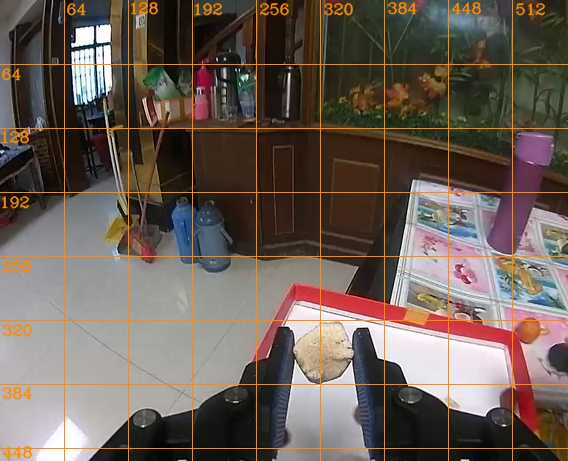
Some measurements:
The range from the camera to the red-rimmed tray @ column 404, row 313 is 0.29 m.
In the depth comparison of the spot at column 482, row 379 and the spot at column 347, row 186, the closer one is the spot at column 482, row 379.
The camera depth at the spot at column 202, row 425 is 0.06 m.
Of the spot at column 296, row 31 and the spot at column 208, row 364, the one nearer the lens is the spot at column 208, row 364.
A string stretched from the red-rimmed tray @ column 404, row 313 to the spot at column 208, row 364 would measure 1.05 m.
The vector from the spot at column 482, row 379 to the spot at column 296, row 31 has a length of 1.74 m.
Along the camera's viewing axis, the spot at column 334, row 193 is 1.52 m out.
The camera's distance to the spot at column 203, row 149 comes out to 1.53 m.
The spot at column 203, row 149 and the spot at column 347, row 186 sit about 0.76 m from each other.
